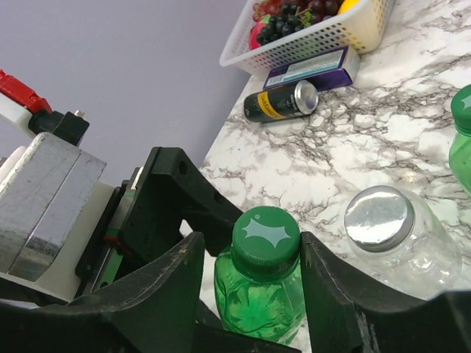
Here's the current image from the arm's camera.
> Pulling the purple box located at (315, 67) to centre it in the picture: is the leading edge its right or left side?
left
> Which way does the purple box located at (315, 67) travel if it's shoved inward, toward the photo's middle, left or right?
left
